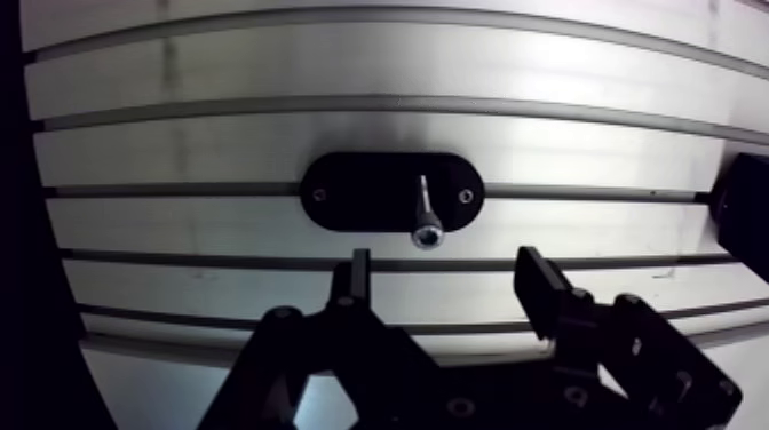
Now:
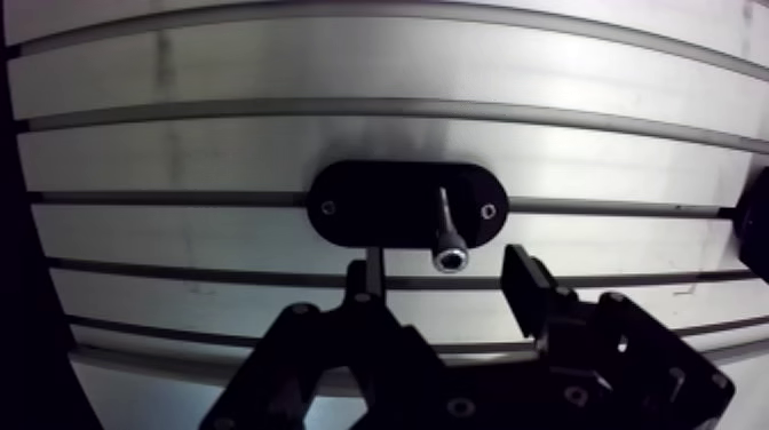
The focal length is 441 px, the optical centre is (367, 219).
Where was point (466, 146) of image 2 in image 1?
[445, 138]
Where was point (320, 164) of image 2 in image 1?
[312, 156]
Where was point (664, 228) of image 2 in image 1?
[639, 212]
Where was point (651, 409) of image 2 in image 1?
on the gripper
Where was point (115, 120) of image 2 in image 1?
[124, 119]
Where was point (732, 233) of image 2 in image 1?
[709, 218]
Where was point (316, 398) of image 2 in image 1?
[312, 377]
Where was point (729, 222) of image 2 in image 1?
[705, 206]
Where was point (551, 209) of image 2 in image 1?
[527, 195]
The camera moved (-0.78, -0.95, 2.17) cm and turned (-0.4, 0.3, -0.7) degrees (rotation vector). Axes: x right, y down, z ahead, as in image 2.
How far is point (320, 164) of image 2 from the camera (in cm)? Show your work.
Same point in image 1: (312, 156)
Lens distortion: small
With the camera's turn undone = (312, 156) rotated by (0.4, -0.3, 0.7) degrees = (310, 152)
Shift in y = 152 - 164 = -12 px
Pixels from centre = 152 - 219 = -67 px
Depth = (focal length * move down - pixels from centre * move ahead) / shift = (441 * (-0.95) - (-67) * 2.17) / (-12) = (-418.95 - (-145.39)) / (-12) = -273.56 / (-12) = 22.8 cm
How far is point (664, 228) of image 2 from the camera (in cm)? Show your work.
Same point in image 1: (639, 212)
Lens distortion: too large to triangulate
Depth ≈ 23.4 cm
